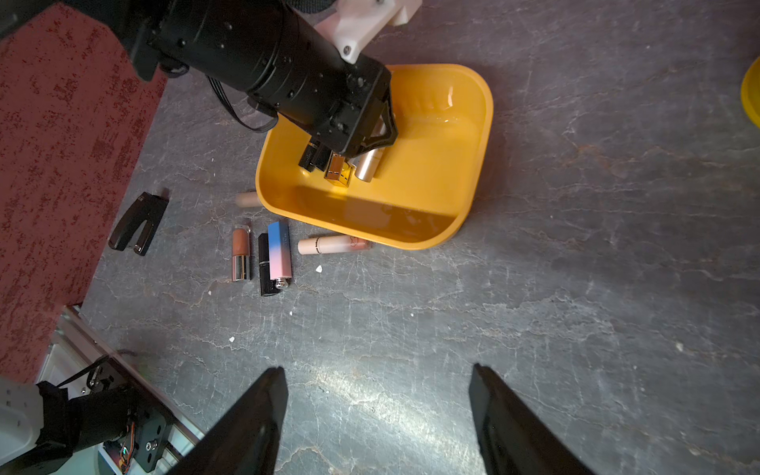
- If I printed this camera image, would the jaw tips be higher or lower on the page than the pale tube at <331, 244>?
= lower
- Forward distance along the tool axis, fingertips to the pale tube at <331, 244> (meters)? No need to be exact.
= 0.21
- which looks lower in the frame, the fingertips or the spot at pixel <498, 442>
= the spot at pixel <498, 442>
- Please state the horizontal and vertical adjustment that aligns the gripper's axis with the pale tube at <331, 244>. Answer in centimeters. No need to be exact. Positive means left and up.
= (+5, -6)
